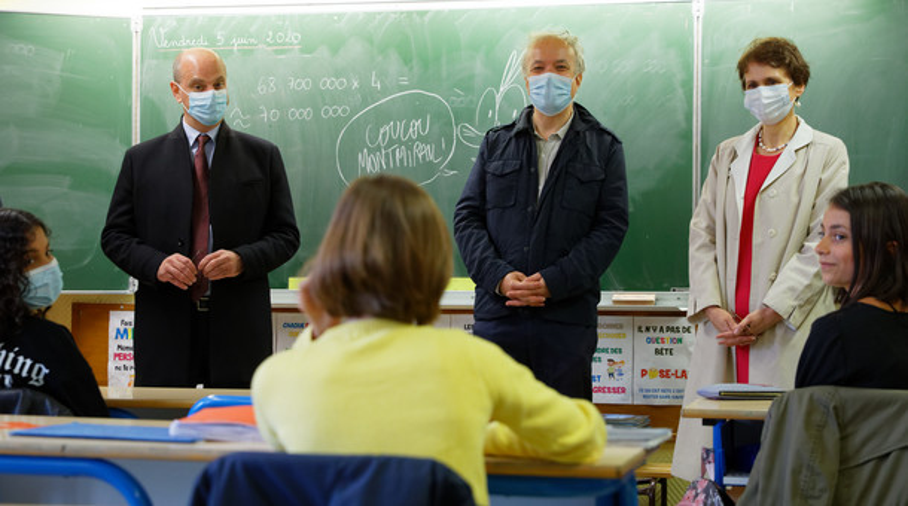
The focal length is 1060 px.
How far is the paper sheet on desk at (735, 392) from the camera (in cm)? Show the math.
Opposite edges: (696, 391), (786, 391)
Actual size ≈ 24.1 cm
Size in pixels = 786 − 696 = 90 px
Depth = focal length × actual size ÷ size in pixels = 1060 × 24.1 ÷ 90 = 283.8 cm
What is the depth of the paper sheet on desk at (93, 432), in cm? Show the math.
Opposite edges: (11, 430), (201, 439)
Actual size ≈ 34.8 cm
Size in pixels = √((201 − 11)² + (439 − 430)²) = 190 px
Depth = focal length × actual size ÷ size in pixels = 1060 × 34.8 ÷ 190 = 194.1 cm
